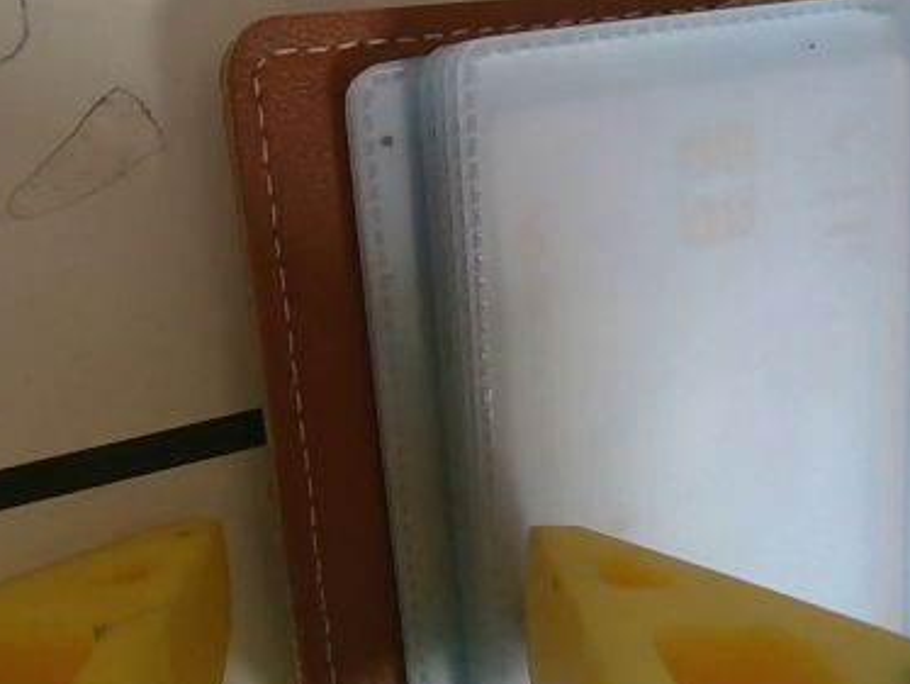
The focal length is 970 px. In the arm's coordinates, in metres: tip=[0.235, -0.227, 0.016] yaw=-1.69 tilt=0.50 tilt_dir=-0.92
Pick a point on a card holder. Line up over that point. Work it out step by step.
Card holder: pixel (319, 264)
Going straight down, the gripper lands at: (374, 569)
Offset right in the picture ≈ -0.006 m
Offset up in the picture ≈ 0.031 m
Picture right, in the arm's axes = (cos(yaw), sin(yaw)) = (cos(-1.69), sin(-1.69)) = (-0.119, -0.993)
Picture up, in the arm's axes = (-sin(yaw), cos(yaw)) = (0.993, -0.119)
Move = offset right × picture right + offset up × picture up = -0.006 × (-0.119, -0.993) + 0.031 × (0.993, -0.119) = (0.031, 0.002) m
Target = tip + move = (0.235, -0.227) + (0.031, 0.002) = (0.266, -0.225) m
Length of the move = √(0.031² + 0.002²) = 0.031 m
Lined up before moving (within 0.02 m)? 0.031 ≥ 0.02, so no
